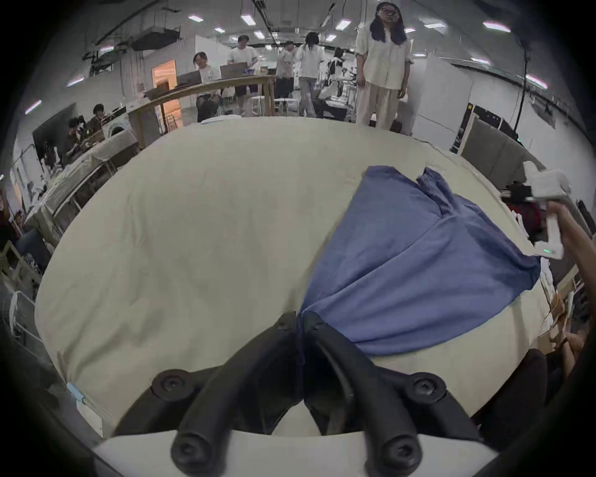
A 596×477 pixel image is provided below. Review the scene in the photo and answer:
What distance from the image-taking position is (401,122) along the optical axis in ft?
8.223

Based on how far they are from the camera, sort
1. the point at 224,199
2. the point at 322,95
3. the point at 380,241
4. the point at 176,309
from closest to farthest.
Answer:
the point at 176,309
the point at 380,241
the point at 224,199
the point at 322,95

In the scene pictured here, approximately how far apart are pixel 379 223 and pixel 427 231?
3.36 inches

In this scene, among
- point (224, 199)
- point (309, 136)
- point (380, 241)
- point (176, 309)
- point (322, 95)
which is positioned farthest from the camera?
point (322, 95)

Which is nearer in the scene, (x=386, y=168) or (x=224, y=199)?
(x=224, y=199)

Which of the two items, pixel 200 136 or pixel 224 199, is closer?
pixel 224 199

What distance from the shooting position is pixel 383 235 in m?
0.228

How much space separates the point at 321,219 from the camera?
0.272m

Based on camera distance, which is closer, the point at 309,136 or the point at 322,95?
the point at 309,136

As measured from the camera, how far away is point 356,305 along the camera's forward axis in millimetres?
156

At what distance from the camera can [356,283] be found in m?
0.170

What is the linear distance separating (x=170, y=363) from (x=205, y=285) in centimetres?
10.2

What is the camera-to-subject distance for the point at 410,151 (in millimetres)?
600

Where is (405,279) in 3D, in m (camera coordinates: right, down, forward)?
(0.123, 0.047, 0.177)

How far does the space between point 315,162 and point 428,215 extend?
0.282m

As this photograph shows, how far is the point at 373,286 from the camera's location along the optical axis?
0.552ft

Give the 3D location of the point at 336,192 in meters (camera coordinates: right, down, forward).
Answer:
(0.073, -0.089, 0.325)

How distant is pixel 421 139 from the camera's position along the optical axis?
2.322 m

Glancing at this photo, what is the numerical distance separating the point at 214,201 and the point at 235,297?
189mm

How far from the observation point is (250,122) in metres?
0.699

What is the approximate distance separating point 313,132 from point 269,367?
719 mm

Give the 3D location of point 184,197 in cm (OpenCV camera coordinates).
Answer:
(-22.6, -8.2, 29.7)

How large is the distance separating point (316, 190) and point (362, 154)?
0.908 feet
